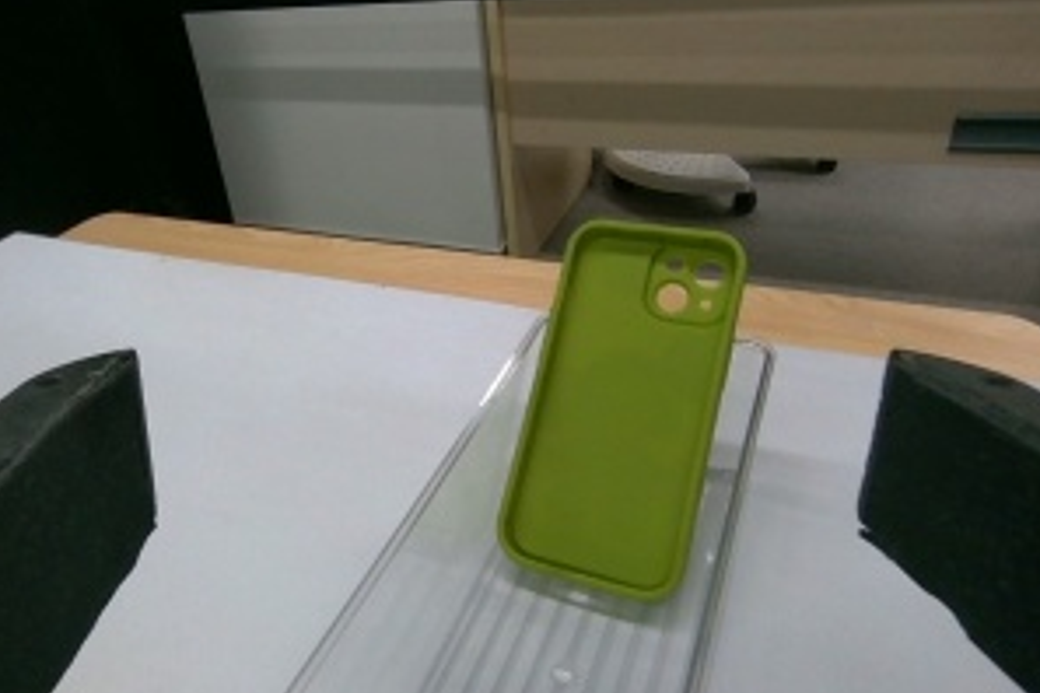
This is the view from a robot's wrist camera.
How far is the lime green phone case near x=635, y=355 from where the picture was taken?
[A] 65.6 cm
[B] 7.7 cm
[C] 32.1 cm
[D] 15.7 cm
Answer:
C
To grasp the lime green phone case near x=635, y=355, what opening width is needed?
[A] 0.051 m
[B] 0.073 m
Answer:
B
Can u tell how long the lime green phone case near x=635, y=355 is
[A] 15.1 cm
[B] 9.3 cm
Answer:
A
